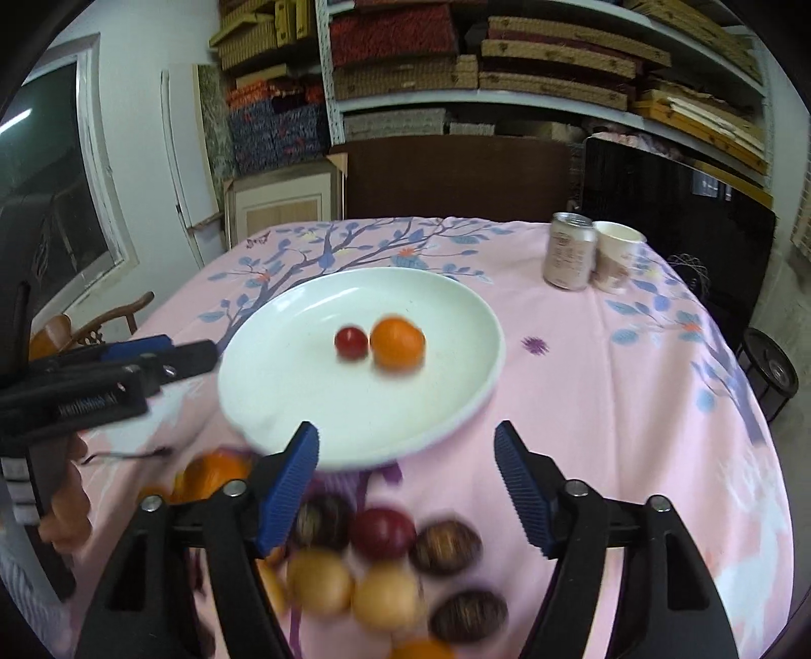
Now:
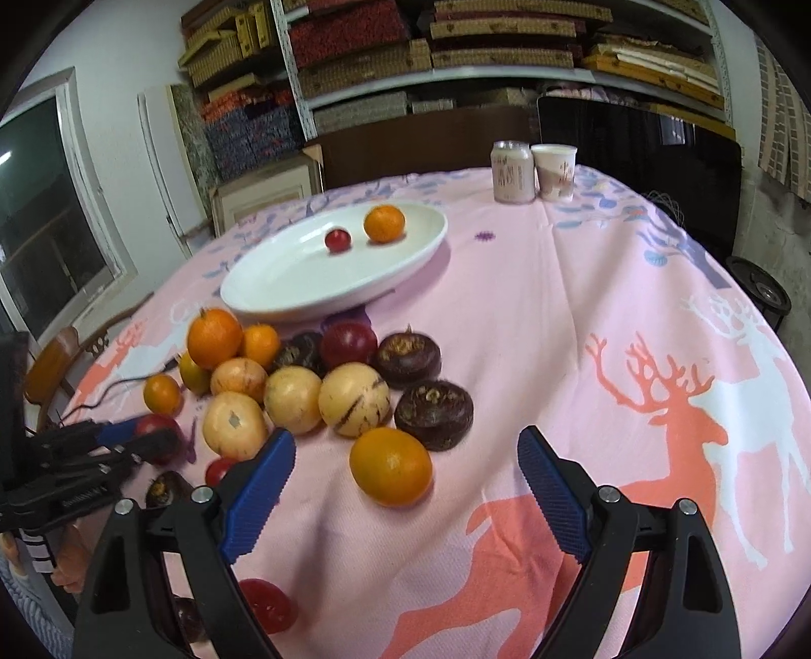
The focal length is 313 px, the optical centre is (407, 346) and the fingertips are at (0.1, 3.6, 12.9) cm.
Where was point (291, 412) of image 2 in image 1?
[320, 607]
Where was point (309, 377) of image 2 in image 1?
[340, 573]
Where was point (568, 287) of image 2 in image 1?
[622, 444]
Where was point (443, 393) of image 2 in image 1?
[482, 609]
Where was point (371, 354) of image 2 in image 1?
[408, 549]
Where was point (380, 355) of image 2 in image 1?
[417, 547]
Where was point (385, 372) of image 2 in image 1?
[421, 564]
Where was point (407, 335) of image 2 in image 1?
[448, 525]
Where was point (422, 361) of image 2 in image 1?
[463, 558]
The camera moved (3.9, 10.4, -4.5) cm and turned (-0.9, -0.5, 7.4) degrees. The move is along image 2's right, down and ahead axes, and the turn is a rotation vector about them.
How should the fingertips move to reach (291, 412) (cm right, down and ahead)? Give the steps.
In image 1: (320, 607)
Lens distortion: too large to triangulate
Estimated depth ≈ 16.4 cm
Right of the camera ≈ -6.5 cm
Down from the camera ≈ 3.7 cm
Offset = (right, down, depth) - fingertips = (-6.5, 3.7, 16.4) - (0.1, 3.6, 12.9) = (-6.6, 0.1, 3.5) cm
Would the fingertips close on that exact spot? no
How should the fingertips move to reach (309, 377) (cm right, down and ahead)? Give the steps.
In image 1: (340, 573)
Lens distortion: too large to triangulate
Estimated depth ≈ 17.6 cm
Right of the camera ≈ -5.7 cm
Down from the camera ≈ 1.8 cm
Offset = (right, down, depth) - fingertips = (-5.7, 1.8, 17.6) - (0.1, 3.6, 12.9) = (-5.8, -1.8, 4.7) cm
Would the fingertips close on that exact spot? no
